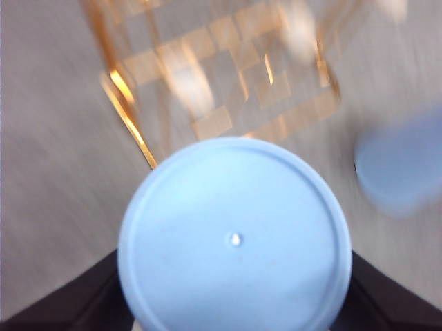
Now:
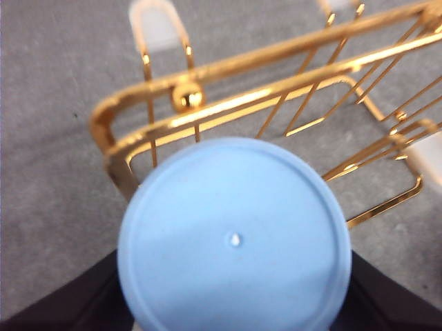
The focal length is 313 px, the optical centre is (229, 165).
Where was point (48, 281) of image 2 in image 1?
[73, 186]
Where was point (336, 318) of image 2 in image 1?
on the gripper
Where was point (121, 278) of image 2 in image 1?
on the gripper
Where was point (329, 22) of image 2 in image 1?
out of view
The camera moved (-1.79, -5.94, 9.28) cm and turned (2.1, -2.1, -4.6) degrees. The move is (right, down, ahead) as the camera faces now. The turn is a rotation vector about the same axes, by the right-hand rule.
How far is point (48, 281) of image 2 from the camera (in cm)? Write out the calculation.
Same point in image 1: (73, 186)
Lens distortion: small
With the camera's turn undone = (73, 186) rotated by (-2.1, 2.1, 4.6) degrees = (85, 185)
Shift in y = 185 - 281 = -96 px
Pixels from centre = 185 - 165 = 20 px
Depth = (focal length · move down - pixels from centre · move ahead) / shift = (313 · (-5.94) - 20 · 9.28) / (-96) = (-1859.22 - 185.6) / (-96) = -2044.82 / (-96) = 21.3 cm
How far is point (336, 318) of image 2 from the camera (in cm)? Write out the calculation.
Same point in image 1: it moves with the camera, so can't triangulate
Estimated depth ≈ 7.5 cm
